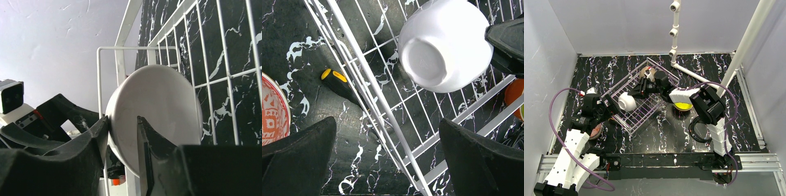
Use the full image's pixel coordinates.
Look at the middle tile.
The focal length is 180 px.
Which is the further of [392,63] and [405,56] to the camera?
[392,63]

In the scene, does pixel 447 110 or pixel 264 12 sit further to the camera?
pixel 447 110

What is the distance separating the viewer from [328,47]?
0.244 meters

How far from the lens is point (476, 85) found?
0.381 metres

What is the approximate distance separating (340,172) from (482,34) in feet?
0.905

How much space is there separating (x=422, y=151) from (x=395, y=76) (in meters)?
0.129

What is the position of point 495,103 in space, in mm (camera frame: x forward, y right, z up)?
(418, 241, -13)

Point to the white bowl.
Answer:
(442,45)

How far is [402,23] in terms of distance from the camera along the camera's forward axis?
284 millimetres

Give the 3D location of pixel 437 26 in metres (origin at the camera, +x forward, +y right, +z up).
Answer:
(0.156, 0.039, 0.064)

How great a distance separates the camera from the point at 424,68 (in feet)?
0.582

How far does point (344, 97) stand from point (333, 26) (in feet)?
0.323

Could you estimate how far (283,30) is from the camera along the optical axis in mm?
219

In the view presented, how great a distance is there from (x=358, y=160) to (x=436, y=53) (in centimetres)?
22.1

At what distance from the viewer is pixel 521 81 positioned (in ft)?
1.258

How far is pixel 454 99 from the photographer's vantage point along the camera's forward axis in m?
0.361

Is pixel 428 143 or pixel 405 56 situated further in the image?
pixel 428 143

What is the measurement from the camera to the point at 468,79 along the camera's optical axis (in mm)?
172
